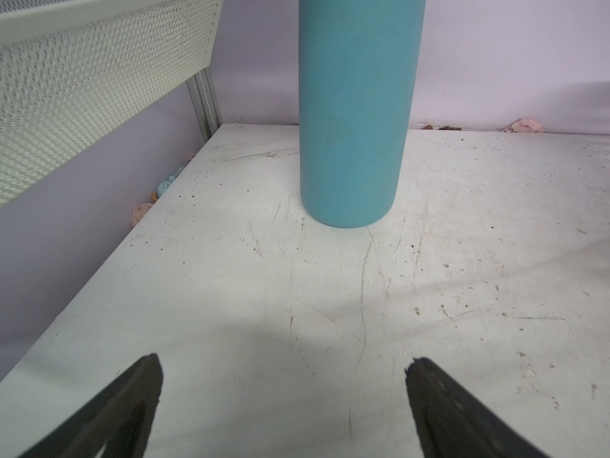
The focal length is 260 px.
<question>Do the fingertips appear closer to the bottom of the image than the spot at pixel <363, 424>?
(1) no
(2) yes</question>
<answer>1</answer>
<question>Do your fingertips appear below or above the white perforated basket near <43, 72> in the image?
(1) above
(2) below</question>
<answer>2</answer>
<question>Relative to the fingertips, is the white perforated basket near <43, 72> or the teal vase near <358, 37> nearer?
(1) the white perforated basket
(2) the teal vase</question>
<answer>1</answer>
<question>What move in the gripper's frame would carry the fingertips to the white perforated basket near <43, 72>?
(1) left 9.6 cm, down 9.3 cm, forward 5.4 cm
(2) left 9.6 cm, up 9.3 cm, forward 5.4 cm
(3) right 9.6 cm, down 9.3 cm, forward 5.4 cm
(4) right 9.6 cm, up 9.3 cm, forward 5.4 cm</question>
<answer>2</answer>
